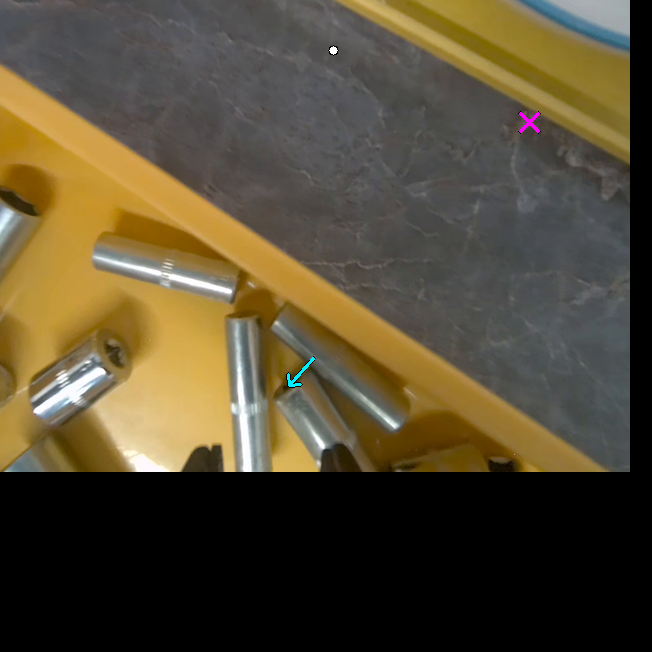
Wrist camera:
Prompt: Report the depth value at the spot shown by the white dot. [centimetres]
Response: 13.5 centimetres

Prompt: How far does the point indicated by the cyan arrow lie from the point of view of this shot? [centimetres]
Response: 12.5 centimetres

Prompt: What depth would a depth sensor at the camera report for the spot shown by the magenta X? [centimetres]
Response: 13.8 centimetres

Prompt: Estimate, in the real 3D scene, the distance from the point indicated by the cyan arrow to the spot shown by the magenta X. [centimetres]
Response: 10.7 centimetres

